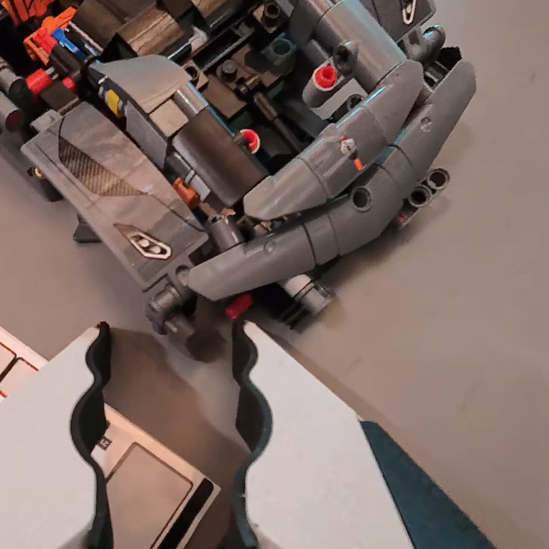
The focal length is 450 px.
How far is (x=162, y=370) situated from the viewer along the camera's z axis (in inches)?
5.64

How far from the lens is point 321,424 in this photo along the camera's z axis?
0.092m

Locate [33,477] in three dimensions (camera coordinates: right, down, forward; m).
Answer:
(-0.042, 0.035, 0.066)

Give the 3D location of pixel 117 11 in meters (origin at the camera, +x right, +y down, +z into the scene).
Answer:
(-0.049, -0.075, 0.146)

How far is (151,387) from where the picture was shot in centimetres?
14.0

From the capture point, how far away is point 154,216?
126 millimetres

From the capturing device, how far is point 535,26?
231 millimetres

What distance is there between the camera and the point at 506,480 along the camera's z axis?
149mm

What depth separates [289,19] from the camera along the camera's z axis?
156 mm

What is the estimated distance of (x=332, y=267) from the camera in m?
0.171

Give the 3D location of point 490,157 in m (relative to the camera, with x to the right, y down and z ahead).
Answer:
(0.074, -0.038, 0.201)

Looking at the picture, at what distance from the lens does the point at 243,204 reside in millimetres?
132
